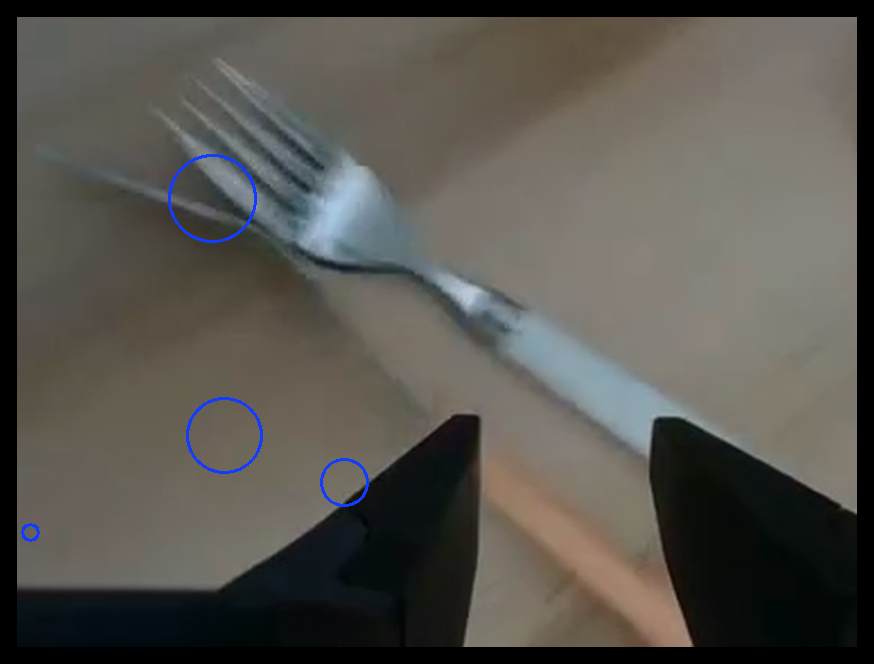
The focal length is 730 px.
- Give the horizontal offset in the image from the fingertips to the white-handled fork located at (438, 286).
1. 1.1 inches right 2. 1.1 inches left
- 2
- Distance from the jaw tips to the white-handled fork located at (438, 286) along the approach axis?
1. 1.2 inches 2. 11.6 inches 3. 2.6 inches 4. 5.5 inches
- 3
